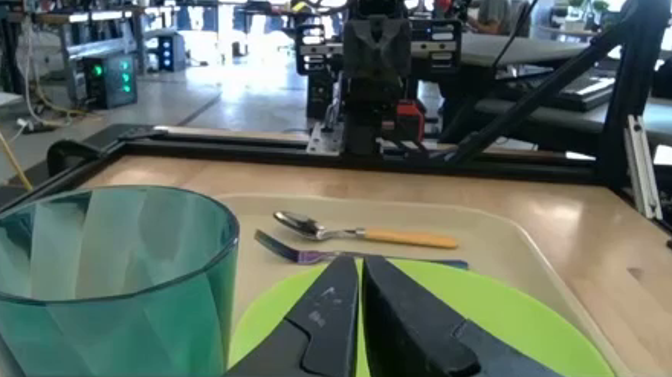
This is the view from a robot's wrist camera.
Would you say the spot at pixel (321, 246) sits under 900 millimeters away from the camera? yes
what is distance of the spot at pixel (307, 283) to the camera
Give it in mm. 417
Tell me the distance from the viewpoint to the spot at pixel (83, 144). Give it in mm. 657
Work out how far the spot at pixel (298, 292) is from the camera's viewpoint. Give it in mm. 402
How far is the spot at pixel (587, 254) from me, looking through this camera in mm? 530
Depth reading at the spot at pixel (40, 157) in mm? 2904
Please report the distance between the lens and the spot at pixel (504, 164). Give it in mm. 752
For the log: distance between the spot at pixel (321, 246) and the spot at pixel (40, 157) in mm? 2995
